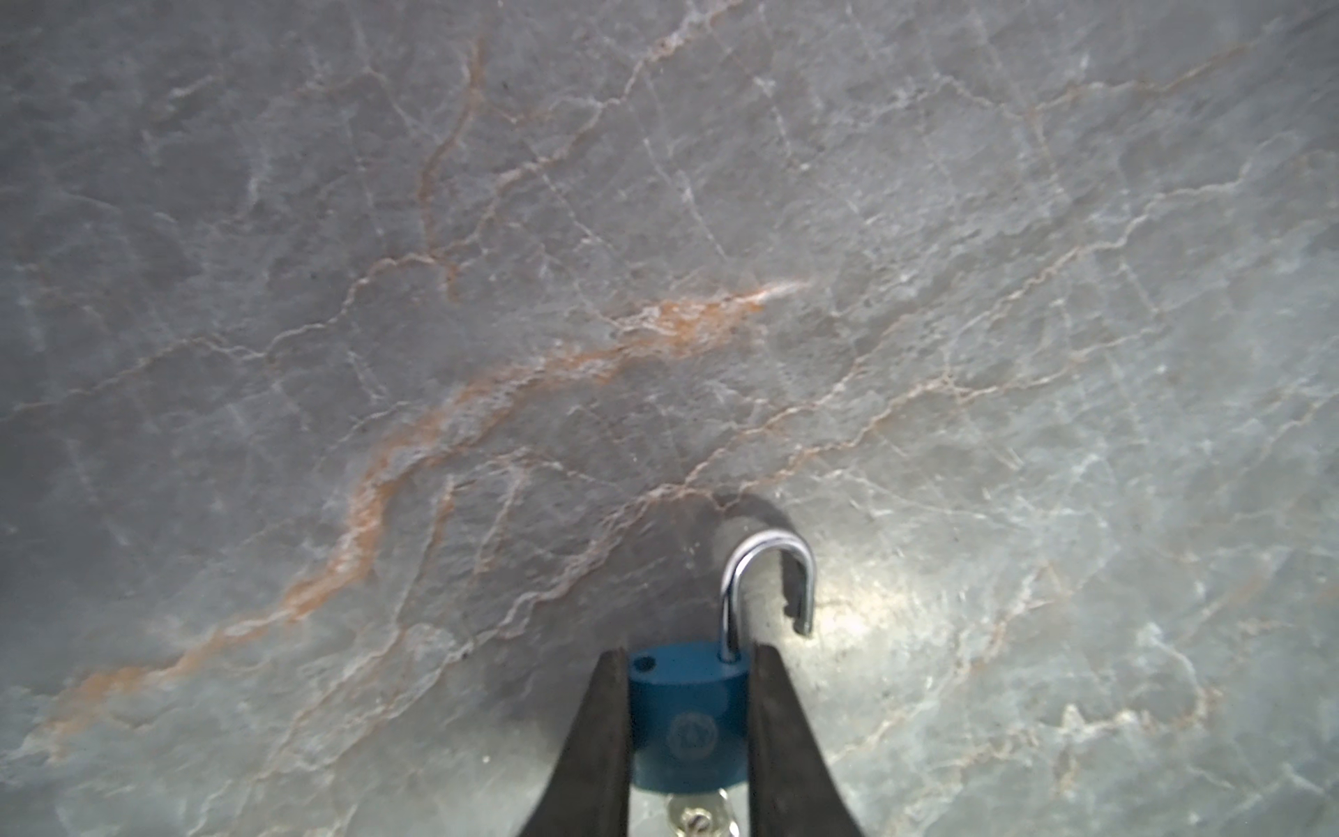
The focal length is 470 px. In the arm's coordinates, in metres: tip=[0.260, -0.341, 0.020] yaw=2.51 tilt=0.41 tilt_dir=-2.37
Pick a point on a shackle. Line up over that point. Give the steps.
Shackle: pixel (768, 572)
Where the gripper would land: (674, 684)
Gap right in the image ≈ 0.021 m
Gap up in the image ≈ 0.018 m
Image right, in the arm's axes = (cos(yaw), sin(yaw)) = (cos(2.51), sin(2.51)) = (-0.807, 0.590)
Image up, in the arm's axes = (-sin(yaw), cos(yaw)) = (-0.590, -0.807)
Move = gap right × image right + gap up × image up = 0.021 × (-0.807, 0.590) + 0.018 × (-0.590, -0.807) = (-0.028, -0.002) m
Goal = tip + move = (0.260, -0.341) + (-0.028, -0.002) = (0.232, -0.343) m
Length of the move = √((-0.028)² + (-0.002)²) = 0.028 m
Already lined up (within 0.02 m)? 0.028 ≥ 0.02, so no
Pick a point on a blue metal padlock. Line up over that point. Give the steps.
Blue metal padlock: pixel (689, 724)
Where the gripper would land: (674, 684)
Gap right in the image ≈ 0.002 m
Gap up in the image ≈ -0.001 m
Image right, in the arm's axes = (cos(yaw), sin(yaw)) = (cos(2.51), sin(2.51)) = (-0.807, 0.590)
Image up, in the arm's axes = (-sin(yaw), cos(yaw)) = (-0.590, -0.807)
Move = gap right × image right + gap up × image up = 0.002 × (-0.807, 0.590) + (-0.001) × (-0.590, -0.807) = (-0.001, 0.002) m
Goal = tip + move = (0.260, -0.341) + (-0.001, 0.002) = (0.259, -0.339) m
Length of the move = √((-0.001)² + 0.002²) = 0.002 m
Already lined up (within 0.02 m)? 0.002 < 0.02, so yes
